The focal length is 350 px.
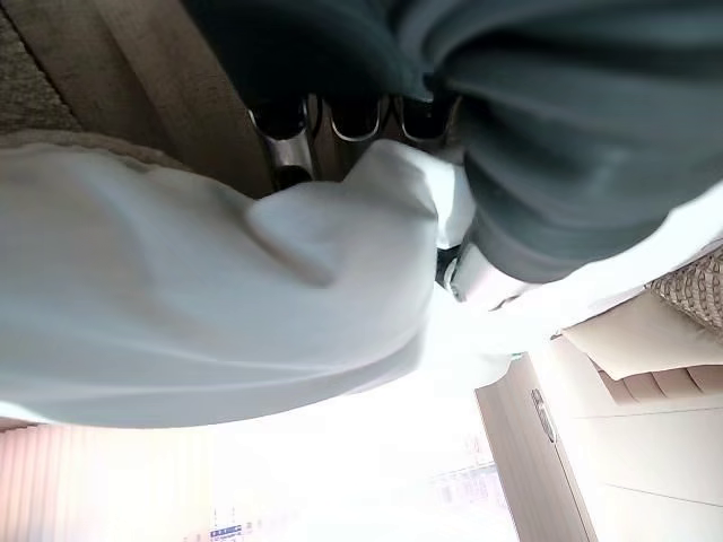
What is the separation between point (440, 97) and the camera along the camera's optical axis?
3.24 inches

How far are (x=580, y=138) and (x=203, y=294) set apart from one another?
0.088 m

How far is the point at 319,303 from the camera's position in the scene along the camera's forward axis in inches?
3.74

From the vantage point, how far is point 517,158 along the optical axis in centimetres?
6.6

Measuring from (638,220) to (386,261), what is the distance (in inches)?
2.20

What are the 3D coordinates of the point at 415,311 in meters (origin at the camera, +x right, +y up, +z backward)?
(0.014, -0.006, -0.110)

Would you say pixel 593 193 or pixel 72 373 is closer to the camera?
pixel 593 193

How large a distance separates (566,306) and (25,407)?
0.202 metres

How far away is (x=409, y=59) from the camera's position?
2.64 inches

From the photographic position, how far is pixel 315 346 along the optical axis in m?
0.102

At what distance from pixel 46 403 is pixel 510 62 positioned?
5.06 inches

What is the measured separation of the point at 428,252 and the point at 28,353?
10.4cm

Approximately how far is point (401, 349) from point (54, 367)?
0.094m

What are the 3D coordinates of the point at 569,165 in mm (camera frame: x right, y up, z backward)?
(35, 22, -62)

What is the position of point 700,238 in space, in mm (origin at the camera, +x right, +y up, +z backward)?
(173, 27, -184)

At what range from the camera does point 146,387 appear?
9.6 cm

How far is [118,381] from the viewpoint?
9.2cm

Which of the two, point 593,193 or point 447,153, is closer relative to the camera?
point 593,193

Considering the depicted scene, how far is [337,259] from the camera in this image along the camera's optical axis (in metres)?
0.093

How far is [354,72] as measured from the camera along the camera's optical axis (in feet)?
0.267
